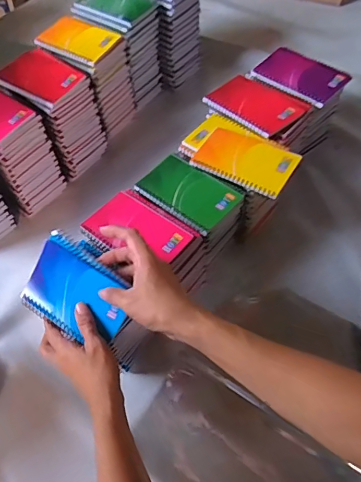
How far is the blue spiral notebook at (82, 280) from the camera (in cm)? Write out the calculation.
Opposite edges: (39, 254), (130, 322)
Physical size ≈ 13.0 cm
Size in pixels = √((130 − 39)² + (322 − 254)²) = 114 px
Focal length ≈ 420 px
Depth = focal length × physical size ÷ size in pixels = 420 × 13.0 ÷ 114 = 47.9 cm
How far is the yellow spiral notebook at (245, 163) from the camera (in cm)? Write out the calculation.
Opposite edges: (204, 140), (289, 180)
Physical size ≈ 13.1 cm
Size in pixels = √((289 − 204)² + (180 − 140)²) = 94 px
Depth = focal length × physical size ÷ size in pixels = 420 × 13.1 ÷ 94 = 58.5 cm
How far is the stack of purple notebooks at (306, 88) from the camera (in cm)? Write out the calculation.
Opposite edges: (249, 73), (334, 113)
Physical size ≈ 16.3 cm
Size in pixels = √((334 − 249)² + (113 − 73)²) = 94 px
Depth = focal length × physical size ÷ size in pixels = 420 × 16.3 ÷ 94 = 72.8 cm
